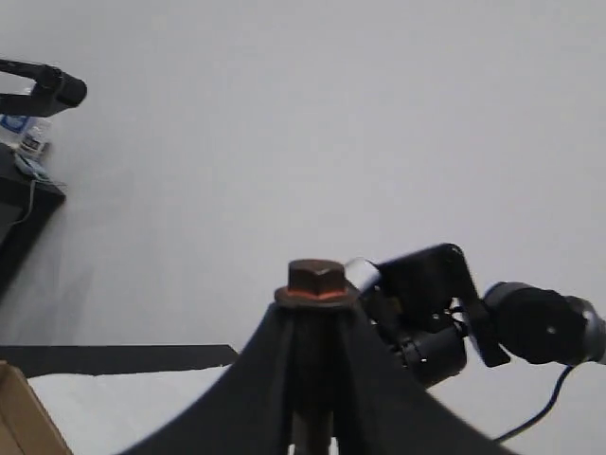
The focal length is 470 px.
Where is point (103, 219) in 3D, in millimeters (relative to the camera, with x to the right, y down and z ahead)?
(-499, 31, 1172)

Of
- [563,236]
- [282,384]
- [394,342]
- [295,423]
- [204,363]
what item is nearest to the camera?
[282,384]

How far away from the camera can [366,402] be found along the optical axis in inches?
2.91

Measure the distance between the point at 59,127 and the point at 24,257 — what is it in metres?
0.373

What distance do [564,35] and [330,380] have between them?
0.741 m

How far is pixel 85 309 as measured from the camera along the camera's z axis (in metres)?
1.136

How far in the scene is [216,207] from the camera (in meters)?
0.974

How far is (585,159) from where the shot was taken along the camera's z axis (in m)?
0.627

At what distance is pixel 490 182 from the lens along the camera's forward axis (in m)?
0.686

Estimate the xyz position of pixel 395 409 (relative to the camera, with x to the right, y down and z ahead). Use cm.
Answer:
(1.4, 3.1, 7.2)

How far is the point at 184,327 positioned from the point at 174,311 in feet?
0.146

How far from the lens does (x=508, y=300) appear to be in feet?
1.270

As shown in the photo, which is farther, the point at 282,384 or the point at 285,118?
the point at 285,118

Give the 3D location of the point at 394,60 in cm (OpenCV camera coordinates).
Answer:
(15.5, -25.1, 80.4)

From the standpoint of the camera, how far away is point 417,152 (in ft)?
2.474

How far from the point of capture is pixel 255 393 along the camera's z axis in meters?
0.076

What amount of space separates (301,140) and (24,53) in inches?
45.86

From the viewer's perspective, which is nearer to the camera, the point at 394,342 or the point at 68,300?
the point at 394,342

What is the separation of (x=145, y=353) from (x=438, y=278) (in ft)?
1.781

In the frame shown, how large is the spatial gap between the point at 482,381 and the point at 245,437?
679 mm

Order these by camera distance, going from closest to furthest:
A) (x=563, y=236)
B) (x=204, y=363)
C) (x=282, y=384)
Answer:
(x=282, y=384), (x=563, y=236), (x=204, y=363)

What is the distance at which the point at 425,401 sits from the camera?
75mm

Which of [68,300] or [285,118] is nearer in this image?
[285,118]
